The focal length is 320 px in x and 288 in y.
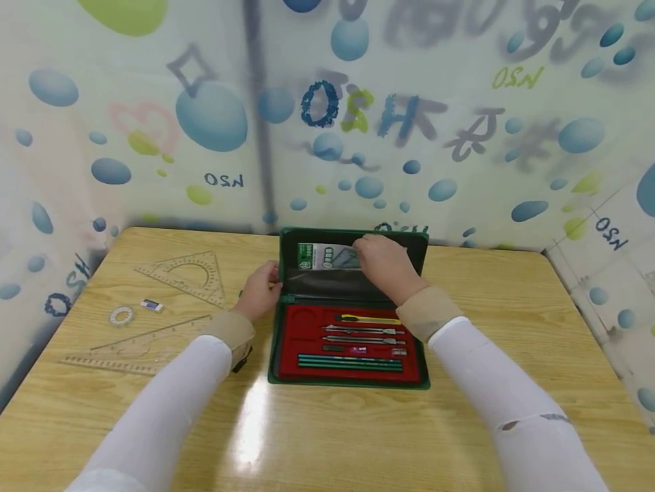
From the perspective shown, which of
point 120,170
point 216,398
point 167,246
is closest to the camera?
point 216,398

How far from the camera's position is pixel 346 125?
580mm

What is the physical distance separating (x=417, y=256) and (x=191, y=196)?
1.583 feet

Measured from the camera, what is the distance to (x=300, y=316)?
23.71 inches

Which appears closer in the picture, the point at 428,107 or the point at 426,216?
the point at 428,107

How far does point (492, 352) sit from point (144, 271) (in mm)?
636

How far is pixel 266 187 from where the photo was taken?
0.656 m

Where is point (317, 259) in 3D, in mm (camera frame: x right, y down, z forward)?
(-19, 27, 594)

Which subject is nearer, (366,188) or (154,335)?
(154,335)

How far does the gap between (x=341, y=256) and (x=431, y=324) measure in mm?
219

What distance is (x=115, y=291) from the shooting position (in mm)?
618

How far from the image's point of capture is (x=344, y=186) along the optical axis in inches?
26.69

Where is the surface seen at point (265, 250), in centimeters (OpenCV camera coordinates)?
(-13.8, 1.1, 71.9)

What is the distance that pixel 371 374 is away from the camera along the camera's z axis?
0.538m

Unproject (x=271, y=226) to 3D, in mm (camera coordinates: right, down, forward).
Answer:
(-129, -51, 745)

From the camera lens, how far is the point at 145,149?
0.603 meters

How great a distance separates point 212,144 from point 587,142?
0.645 metres

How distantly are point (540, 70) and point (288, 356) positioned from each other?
25.22 inches

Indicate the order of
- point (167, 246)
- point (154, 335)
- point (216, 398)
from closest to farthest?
1. point (216, 398)
2. point (154, 335)
3. point (167, 246)

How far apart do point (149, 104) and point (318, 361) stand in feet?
1.811

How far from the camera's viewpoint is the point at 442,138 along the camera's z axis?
1.910ft

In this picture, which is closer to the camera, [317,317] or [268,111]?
[268,111]

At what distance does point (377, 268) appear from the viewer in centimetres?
48.7
